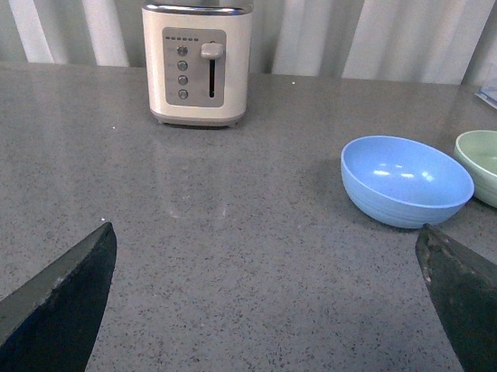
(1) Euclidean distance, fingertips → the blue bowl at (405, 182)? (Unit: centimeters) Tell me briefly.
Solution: It's 37.9cm.
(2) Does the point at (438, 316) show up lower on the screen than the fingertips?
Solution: Yes.
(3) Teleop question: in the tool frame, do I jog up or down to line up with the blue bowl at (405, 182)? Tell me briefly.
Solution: You'd move down.
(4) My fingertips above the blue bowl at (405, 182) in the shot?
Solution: No.
